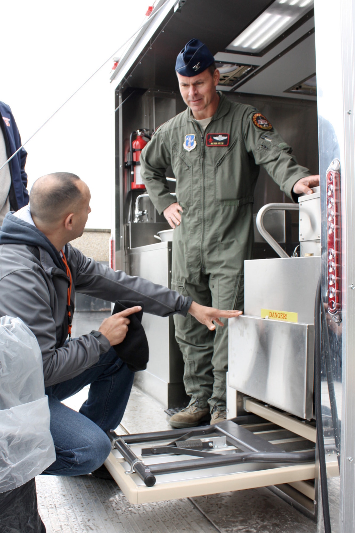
Question: ok so the tan combat boot at (190, 415) and the orange lanyard, which one is further away from the camera in this shot
Format: JSON
Answer: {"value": "tan combat boot"}

Question: Judging by the image, how wide do you think the tan combat boot at (190, 415) is, in m? Format: JSON
Answer: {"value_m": 0.10}

Question: More than 0.2 m wide: is that true of the navy blue flight cap? Format: JSON
Answer: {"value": false}

